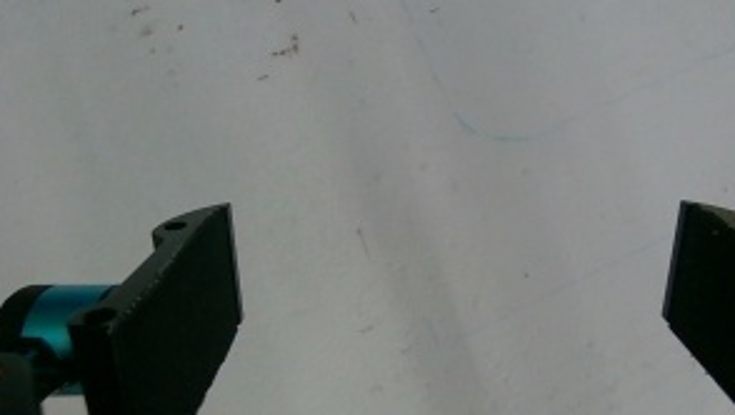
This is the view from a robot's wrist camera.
Q1. Range to pixel (31, 36)?
A1. Around 252 mm.

Q2. If you measured straight from pixel (31, 36) to pixel (513, 316) with a ruler, what would you get?
A2. About 257 mm, straight-line.

Q3. Depth of pixel (561, 88) from the viewer?
A3. About 261 mm.

Q4. Camera-to-pixel (468, 268) range?
A4. 256 mm.

